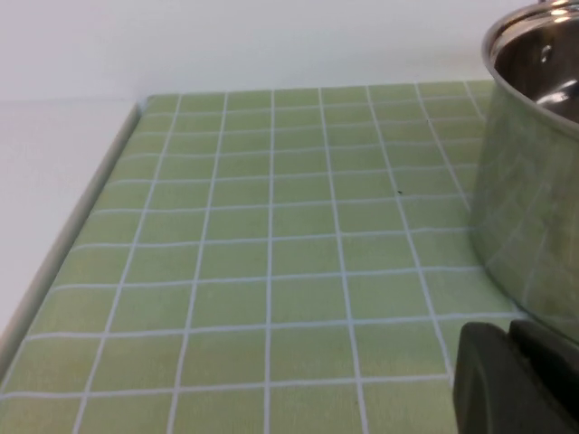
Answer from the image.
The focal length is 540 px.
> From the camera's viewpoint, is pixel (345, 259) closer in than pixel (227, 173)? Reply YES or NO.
YES
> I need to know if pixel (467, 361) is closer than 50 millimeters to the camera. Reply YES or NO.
NO
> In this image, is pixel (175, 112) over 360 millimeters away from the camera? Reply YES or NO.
YES
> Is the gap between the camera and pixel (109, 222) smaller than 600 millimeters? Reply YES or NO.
YES
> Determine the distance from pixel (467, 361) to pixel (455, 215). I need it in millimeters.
298 millimeters
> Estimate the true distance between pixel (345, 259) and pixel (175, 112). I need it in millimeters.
277 millimeters
